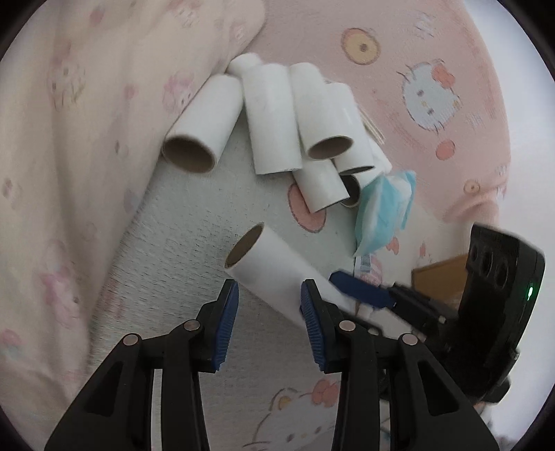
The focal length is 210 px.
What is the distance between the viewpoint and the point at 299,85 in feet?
0.528

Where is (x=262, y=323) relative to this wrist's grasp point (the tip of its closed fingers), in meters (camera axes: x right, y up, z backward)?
(-0.008, -0.037, -0.024)

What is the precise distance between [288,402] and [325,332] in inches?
5.12

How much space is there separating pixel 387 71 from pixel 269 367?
440mm

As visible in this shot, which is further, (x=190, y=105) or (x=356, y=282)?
(x=356, y=282)

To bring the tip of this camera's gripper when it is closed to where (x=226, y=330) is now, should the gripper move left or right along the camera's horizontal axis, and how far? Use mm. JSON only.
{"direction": "left", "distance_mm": 20}

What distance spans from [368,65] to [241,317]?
0.389m

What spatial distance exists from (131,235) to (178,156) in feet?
0.226

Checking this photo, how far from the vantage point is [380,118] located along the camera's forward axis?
32.5 centimetres

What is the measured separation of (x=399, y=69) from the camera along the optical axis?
0.238m

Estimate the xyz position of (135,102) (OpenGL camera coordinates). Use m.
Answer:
(-0.084, 0.078, -0.092)

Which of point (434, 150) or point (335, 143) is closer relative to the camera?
point (335, 143)

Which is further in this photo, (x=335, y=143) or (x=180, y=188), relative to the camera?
(x=335, y=143)

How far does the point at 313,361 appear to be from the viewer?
170mm

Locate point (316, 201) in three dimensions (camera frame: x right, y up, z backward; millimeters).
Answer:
(40, 28, -197)

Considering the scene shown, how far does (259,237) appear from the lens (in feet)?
0.405

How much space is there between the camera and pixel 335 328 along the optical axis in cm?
7.8

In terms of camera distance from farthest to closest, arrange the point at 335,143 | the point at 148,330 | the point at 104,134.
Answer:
the point at 335,143 > the point at 148,330 > the point at 104,134

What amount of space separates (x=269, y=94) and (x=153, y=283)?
0.165 meters

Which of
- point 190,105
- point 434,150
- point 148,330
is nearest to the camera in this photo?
point 148,330

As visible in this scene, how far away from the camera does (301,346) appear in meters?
0.168

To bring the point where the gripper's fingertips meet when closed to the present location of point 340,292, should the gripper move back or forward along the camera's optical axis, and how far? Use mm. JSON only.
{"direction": "forward", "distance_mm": 35}

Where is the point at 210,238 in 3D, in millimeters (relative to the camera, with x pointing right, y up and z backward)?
(-46, -5, -150)

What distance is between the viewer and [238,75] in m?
0.184

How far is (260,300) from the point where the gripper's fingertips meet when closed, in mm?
36

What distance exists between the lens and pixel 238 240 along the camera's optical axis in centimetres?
15.3

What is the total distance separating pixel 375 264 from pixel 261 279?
185mm
